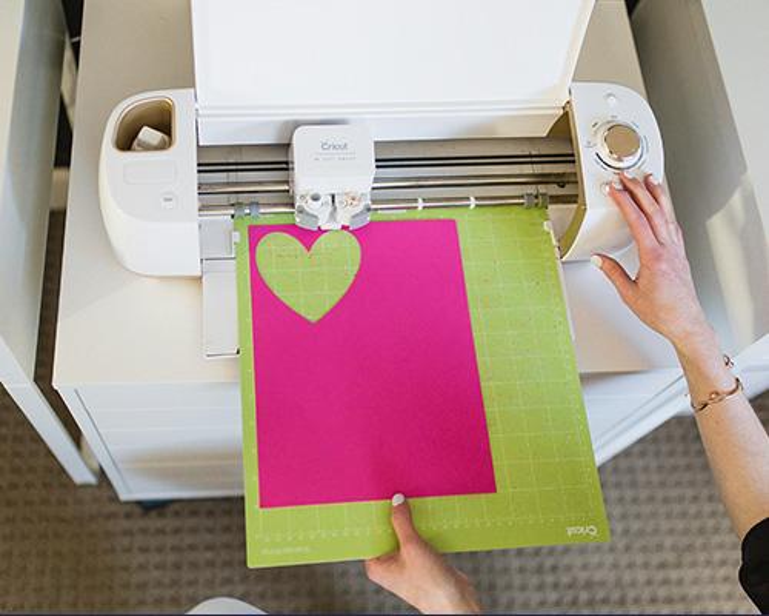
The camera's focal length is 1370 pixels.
What's the z-distance of the machine roller bar at <402, 182> from the camera? (Unit: feet)
Answer: I'd say 4.5 ft.
Estimate the distance from the camera to the machine control dial. (Unit: feet)
Answer: It's 4.4 ft away.
Checking: how far is the gold bracelet from my camera right now? (Unit: feet)
Answer: 4.3 ft.
Could you estimate how far the heart shape cutout is from the camera? (Unit: feet)
Answer: Somewhere near 4.4 ft.
From the camera, how far is the green cutting mat? (Unit: feet)
Answer: Close to 4.3 ft.
